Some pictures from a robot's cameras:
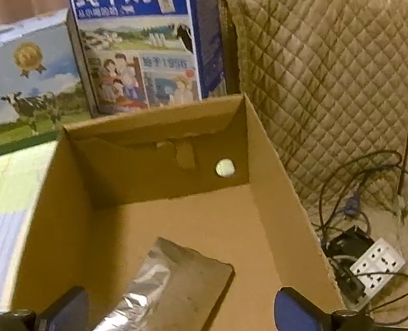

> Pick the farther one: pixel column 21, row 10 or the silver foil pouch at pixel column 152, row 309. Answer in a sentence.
Given pixel column 21, row 10 and the silver foil pouch at pixel column 152, row 309, the farther one from the lens is pixel column 21, row 10.
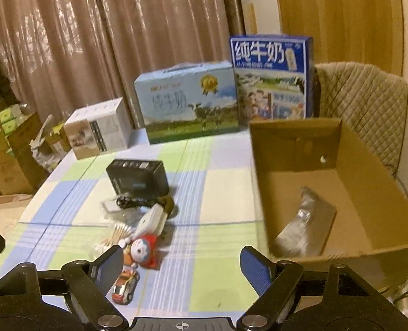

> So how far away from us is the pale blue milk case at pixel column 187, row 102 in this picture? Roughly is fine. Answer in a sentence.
The range from the camera to the pale blue milk case at pixel column 187, row 102 is 679 mm.
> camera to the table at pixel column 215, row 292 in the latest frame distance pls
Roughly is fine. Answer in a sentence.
The table at pixel column 215, row 292 in the latest frame has a depth from the camera of 331 mm.
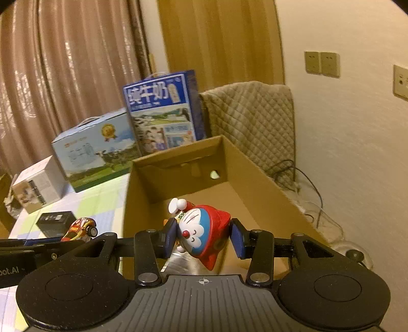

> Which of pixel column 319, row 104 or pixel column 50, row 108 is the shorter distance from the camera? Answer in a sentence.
When pixel column 319, row 104 and pixel column 50, row 108 are compared by distance to the camera, the closer is pixel column 319, row 104.
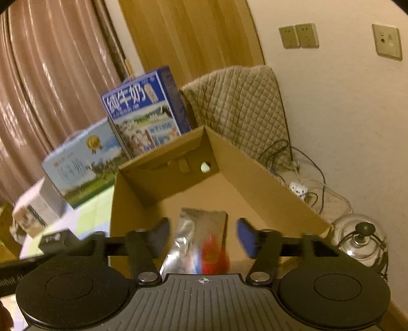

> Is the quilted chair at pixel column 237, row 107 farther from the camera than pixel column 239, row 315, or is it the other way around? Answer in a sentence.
Between the quilted chair at pixel column 237, row 107 and pixel column 239, row 315, the one lying at greater depth is the quilted chair at pixel column 237, row 107.
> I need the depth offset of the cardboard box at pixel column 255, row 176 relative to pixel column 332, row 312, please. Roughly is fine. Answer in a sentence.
The additional distance from the camera to the cardboard box at pixel column 255, row 176, beyond pixel column 332, row 312, is 233 mm.
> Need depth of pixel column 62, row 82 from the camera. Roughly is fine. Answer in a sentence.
The range from the camera to pixel column 62, row 82 is 1034 mm.
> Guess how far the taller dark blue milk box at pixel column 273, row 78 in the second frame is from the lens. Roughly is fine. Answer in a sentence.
The taller dark blue milk box at pixel column 273, row 78 in the second frame sits 636 mm from the camera.
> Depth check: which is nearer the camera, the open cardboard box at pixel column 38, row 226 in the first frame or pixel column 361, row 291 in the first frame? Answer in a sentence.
The open cardboard box at pixel column 38, row 226 in the first frame and pixel column 361, row 291 in the first frame differ in depth, and the closer of them is the open cardboard box at pixel column 38, row 226 in the first frame.
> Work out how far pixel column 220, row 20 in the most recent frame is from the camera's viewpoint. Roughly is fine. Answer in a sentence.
The camera is separated from pixel column 220, row 20 in the most recent frame by 564 mm.
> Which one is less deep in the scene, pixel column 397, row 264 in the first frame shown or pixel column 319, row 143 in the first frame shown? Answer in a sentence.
Of pixel column 397, row 264 in the first frame shown and pixel column 319, row 143 in the first frame shown, nearest the camera position is pixel column 397, row 264 in the first frame shown.
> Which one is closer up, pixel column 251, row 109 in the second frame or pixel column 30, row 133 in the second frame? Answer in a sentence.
Looking at pixel column 251, row 109 in the second frame and pixel column 30, row 133 in the second frame, what sits nearer the lens is pixel column 251, row 109 in the second frame.
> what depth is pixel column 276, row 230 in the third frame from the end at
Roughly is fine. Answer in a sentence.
Along the camera's viewing axis, pixel column 276, row 230 in the third frame from the end is 415 mm out.
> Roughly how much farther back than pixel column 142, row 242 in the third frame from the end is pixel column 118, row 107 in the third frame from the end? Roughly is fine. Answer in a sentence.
The front-to-back separation from pixel column 142, row 242 in the third frame from the end back to pixel column 118, row 107 in the third frame from the end is 339 mm.
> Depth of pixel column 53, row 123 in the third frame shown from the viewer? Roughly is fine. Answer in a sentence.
The scene depth at pixel column 53, row 123 in the third frame shown is 1130 mm.
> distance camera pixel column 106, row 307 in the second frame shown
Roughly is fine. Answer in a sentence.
The camera sees pixel column 106, row 307 in the second frame shown at a depth of 58 mm.
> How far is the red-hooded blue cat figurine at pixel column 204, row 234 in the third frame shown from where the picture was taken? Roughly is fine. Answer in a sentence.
The range from the camera to the red-hooded blue cat figurine at pixel column 204, row 234 in the third frame shown is 119 mm.
